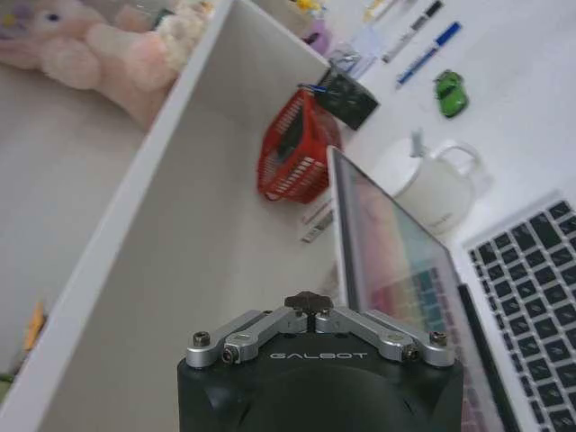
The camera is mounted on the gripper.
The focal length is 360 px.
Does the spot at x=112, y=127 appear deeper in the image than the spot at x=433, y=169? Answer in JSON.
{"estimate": true}
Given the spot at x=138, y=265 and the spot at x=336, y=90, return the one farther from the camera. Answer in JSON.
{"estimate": "spot at x=336, y=90"}
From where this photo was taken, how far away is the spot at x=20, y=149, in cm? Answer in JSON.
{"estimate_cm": 61.9}
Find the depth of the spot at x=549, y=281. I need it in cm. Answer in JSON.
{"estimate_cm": 28.5}
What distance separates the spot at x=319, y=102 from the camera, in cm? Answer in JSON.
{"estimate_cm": 70.4}
